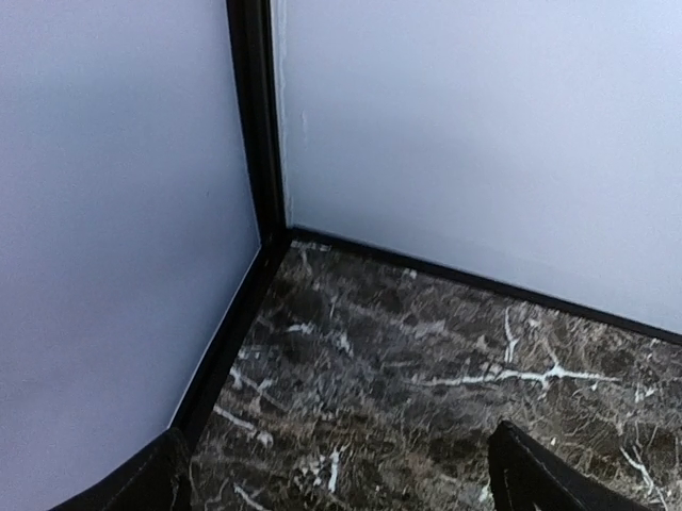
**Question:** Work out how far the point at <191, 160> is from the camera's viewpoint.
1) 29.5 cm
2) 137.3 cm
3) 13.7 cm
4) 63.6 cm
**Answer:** 1)

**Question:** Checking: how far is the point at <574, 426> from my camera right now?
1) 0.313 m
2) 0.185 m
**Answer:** 1)

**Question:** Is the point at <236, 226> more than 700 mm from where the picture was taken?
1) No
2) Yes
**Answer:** 1)

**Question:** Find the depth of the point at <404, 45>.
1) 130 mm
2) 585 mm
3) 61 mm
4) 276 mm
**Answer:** 4)

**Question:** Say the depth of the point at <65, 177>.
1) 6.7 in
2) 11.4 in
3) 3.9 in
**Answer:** 1)

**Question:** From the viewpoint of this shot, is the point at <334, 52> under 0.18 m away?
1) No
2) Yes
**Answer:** 1)

